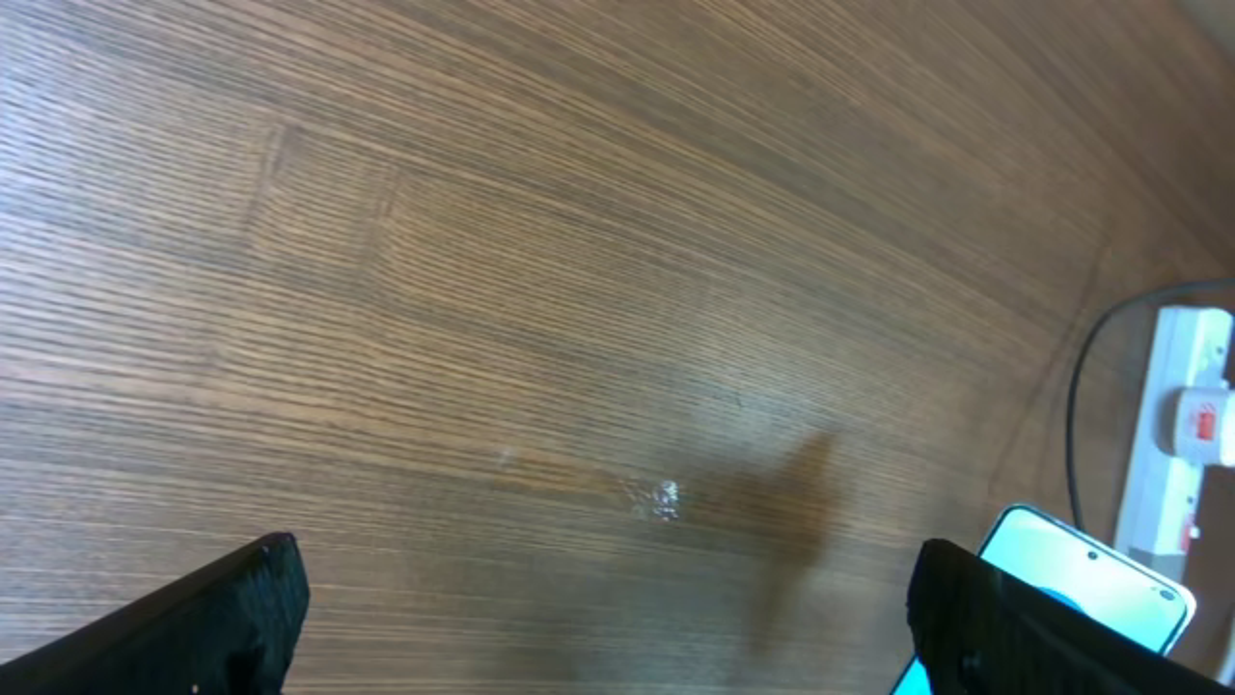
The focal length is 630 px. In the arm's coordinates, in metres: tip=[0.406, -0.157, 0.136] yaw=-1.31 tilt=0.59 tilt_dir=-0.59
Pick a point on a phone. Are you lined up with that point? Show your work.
Phone: pixel (1035, 547)
Going straight down, the gripper lands at: (433, 410)
Error right in the picture ≈ 0.229 m
Error up in the picture ≈ -0.061 m
Picture right, in the arm's axes = (cos(yaw), sin(yaw)) = (cos(-1.31), sin(-1.31)) = (0.258, -0.966)
Picture up, in the arm's axes = (-sin(yaw), cos(yaw)) = (0.966, 0.258)
Move = error right * picture right + error up * picture up = 0.229 * (0.258, -0.966) + (-0.061) * (0.966, 0.258) = (0.000, -0.237) m
Target = tip + move = (0.406, -0.157) + (0.000, -0.237) = (0.406, -0.394) m
Length of the move = sqrt(0.000^2 + (-0.237)^2) = 0.237 m
Lined up (within 0.02 m)? 0.237 >= 0.02, so no
